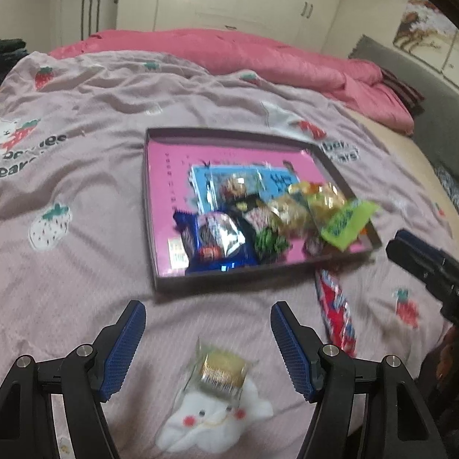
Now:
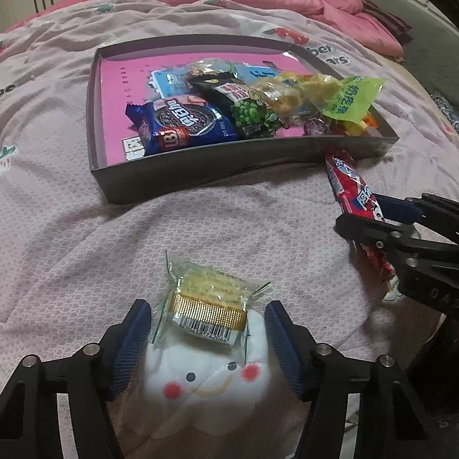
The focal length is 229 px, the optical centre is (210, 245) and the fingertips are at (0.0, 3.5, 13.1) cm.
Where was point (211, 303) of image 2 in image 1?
[224, 370]
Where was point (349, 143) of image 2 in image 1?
[336, 259]
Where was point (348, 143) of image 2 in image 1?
[336, 259]
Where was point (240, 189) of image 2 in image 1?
[249, 295]
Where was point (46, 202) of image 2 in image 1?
[108, 282]
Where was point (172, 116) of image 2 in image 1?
[210, 235]
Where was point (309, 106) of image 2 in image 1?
[311, 223]
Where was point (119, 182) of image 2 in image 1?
[170, 285]
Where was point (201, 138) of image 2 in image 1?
[229, 259]
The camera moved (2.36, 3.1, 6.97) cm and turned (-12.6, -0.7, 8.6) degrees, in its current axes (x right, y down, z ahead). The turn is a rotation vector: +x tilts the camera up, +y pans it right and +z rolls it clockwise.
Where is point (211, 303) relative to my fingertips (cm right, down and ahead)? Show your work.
In image 1: (224, 370)
Lens distortion: too large to triangulate
Depth by eye ≈ 10.2 cm
Right of the camera = (x − centre x) × depth / focal length = (211 − 210) × 10.2 / 229 = 0.0 cm
Down from the camera = (y − centre y) × depth / focal length = (303 − 245) × 10.2 / 229 = 2.6 cm
Offset = (right, down, depth) − fingertips = (0.0, 2.6, 10.2) − (0.0, 3.5, 13.1) = (0.0, -0.9, -2.9) cm
Is that point where the fingertips would close? maybe
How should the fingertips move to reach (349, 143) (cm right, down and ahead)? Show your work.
In image 1: (336, 259)
Lens distortion: too large to triangulate
Depth by eye ≈ 15.5 cm
Right of the camera ≈ 11.9 cm
Down from the camera ≈ -8.7 cm
Offset = (right, down, depth) − fingertips = (11.9, -8.7, 15.5) − (0.0, 3.5, 13.1) = (11.9, -12.2, 2.4) cm
Is that point where the fingertips would close? no
